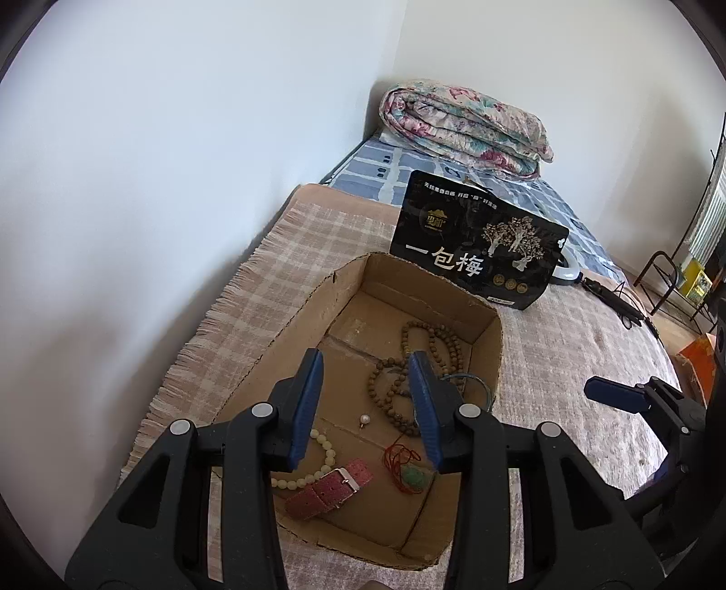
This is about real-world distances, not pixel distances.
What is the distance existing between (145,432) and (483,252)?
0.433 m

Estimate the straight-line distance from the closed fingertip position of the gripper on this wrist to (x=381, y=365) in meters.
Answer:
0.140

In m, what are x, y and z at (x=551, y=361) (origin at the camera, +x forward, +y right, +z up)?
(0.312, 0.257, -0.104)

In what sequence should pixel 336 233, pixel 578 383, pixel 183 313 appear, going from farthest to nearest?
pixel 336 233 → pixel 578 383 → pixel 183 313

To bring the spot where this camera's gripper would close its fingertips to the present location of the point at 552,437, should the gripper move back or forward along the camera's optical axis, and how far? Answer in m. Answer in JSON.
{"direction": "back", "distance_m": 0.073}

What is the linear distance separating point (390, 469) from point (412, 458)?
0.073 feet

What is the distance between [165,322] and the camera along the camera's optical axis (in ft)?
0.751

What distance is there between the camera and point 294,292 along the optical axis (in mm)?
328

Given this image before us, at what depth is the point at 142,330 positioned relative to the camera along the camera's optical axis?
0.638ft

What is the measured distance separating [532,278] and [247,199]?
408 mm

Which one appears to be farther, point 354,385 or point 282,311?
point 282,311

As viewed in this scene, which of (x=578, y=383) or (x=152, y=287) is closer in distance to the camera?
(x=152, y=287)

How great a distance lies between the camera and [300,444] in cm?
7.1

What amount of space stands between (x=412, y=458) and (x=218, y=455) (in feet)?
0.628

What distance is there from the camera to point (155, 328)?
21.4 centimetres

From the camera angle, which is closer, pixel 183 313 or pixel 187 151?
pixel 187 151

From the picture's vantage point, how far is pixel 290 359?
0.227 m

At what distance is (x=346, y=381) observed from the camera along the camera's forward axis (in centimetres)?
25.1

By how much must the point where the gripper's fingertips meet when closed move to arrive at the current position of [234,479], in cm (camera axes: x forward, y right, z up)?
(-8.3, -2.9, -0.9)

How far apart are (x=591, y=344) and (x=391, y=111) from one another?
3.174 ft

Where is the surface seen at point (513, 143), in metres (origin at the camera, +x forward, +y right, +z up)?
(0.895, 0.595, 0.567)

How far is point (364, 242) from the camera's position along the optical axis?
0.433 metres

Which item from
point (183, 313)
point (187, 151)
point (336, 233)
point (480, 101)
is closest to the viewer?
point (187, 151)

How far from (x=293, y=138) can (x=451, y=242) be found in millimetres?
307

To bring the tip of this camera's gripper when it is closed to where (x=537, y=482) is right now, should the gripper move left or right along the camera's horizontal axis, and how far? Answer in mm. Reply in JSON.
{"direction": "right", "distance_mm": 46}

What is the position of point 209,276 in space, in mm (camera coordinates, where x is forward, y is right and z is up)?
(298, -183, 12)

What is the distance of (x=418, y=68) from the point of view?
1.117 metres
